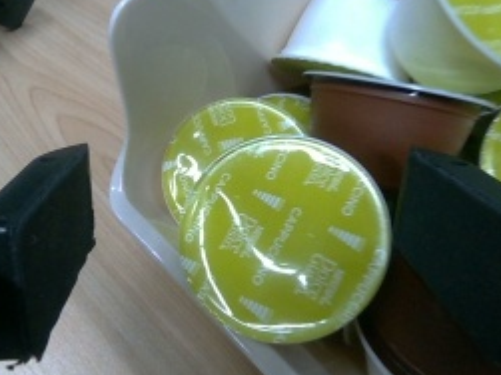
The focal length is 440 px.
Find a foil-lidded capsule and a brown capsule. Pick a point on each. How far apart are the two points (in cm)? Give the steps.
Foil-lidded capsule: pixel (282, 240), depth ≈ 10.8 cm
Brown capsule: pixel (386, 126), depth ≈ 11.8 cm
Difference in the image plane ≈ 4.2 cm
Depth difference = 11.8 - 10.8 = 1.0 cm
Straight-line distance = sqrt(difference in the image plane^2 + depth difference^2) = sqrt(4.2^2 + 1.0^2) = 4.3 cm
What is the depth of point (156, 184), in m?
0.15
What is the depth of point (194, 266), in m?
0.11
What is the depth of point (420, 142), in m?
0.12
